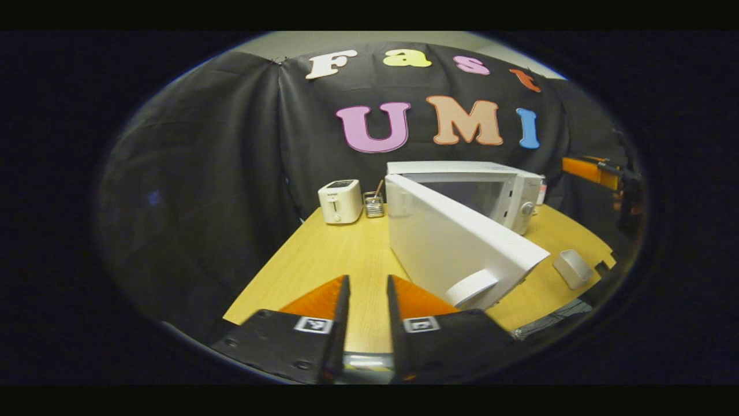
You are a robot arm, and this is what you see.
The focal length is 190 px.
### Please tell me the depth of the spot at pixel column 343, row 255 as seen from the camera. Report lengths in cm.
Approx. 46.9 centimeters

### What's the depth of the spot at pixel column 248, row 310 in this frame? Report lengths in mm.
Approx. 262 millimeters

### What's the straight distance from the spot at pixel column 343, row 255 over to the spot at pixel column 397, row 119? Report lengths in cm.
Approx. 60.1 centimeters

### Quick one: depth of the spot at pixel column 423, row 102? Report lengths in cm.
Approx. 59.9 centimeters

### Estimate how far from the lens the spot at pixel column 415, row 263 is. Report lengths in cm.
Approx. 30.0 centimeters

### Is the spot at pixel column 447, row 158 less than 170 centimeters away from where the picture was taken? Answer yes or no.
Yes

